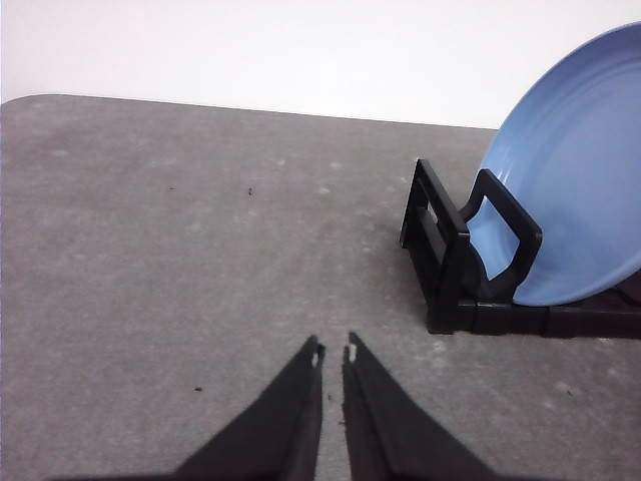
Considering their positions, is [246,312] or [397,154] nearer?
[246,312]

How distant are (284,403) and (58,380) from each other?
0.219 m

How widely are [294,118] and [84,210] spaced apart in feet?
1.217

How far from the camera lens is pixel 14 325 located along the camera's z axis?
0.281 m

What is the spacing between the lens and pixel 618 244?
0.280 meters

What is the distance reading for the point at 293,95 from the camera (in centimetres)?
70.4

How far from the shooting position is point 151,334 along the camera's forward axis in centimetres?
28.6

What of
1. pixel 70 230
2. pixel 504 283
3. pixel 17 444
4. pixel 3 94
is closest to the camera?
pixel 17 444

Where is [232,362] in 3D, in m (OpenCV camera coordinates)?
(-0.060, 0.073, 0.272)

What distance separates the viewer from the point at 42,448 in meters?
0.215

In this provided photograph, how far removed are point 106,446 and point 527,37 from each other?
713 mm

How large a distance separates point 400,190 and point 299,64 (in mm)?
295

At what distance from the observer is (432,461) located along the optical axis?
71 mm

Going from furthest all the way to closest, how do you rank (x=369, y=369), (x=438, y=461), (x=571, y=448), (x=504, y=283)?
(x=504, y=283), (x=571, y=448), (x=369, y=369), (x=438, y=461)

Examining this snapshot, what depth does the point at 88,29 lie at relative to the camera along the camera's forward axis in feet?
2.125

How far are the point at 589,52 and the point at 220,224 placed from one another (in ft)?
1.062

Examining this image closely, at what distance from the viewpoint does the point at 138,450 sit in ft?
0.721

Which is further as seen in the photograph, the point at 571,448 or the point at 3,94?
the point at 3,94

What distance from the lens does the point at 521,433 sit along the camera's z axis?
0.250 m

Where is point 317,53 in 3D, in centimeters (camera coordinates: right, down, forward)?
(-2.3, -27.4, 67.2)

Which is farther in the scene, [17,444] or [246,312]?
[246,312]

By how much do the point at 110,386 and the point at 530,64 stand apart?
0.694m

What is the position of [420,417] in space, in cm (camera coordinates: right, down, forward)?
(1.6, 3.3, 8.4)
